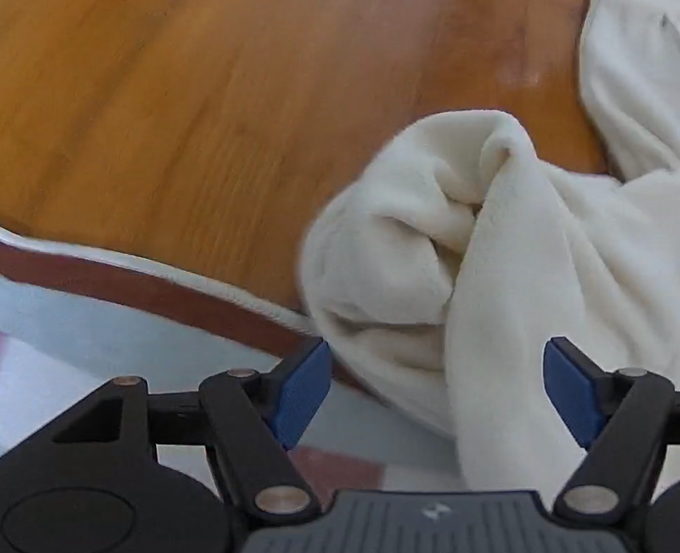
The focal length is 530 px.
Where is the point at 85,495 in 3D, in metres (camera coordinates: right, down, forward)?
(-0.037, 0.030, 0.063)

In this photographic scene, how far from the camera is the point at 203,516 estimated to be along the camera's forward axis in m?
0.06

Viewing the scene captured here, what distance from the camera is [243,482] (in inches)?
2.76

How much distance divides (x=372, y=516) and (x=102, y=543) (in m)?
0.04

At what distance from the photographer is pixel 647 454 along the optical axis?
6.8 cm

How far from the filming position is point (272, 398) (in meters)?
0.11

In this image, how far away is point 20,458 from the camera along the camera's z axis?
7.1cm

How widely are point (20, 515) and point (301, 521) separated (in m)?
0.04

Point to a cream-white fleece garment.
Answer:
(673, 212)

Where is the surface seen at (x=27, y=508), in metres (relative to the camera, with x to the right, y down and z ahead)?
(-0.046, 0.033, 0.059)

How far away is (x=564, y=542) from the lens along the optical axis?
0.167 ft

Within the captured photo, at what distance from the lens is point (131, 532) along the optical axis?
0.06 m

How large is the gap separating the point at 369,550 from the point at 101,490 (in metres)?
0.04

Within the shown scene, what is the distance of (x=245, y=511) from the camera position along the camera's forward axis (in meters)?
0.07

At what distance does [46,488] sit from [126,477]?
1.3 centimetres
